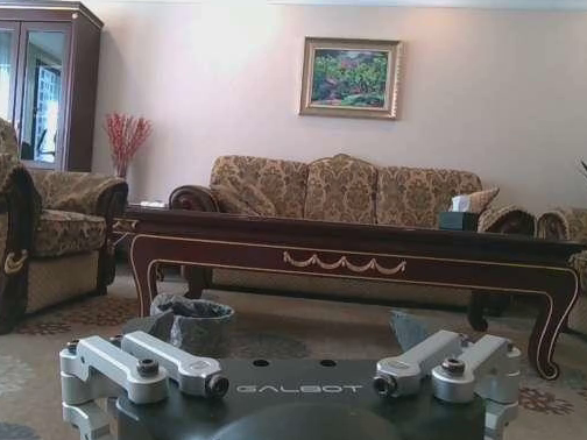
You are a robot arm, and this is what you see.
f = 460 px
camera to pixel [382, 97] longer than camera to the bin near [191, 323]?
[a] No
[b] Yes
b
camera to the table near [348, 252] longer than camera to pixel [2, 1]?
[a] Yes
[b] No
b
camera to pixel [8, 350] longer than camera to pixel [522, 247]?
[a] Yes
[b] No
b
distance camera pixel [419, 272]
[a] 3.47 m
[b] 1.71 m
b
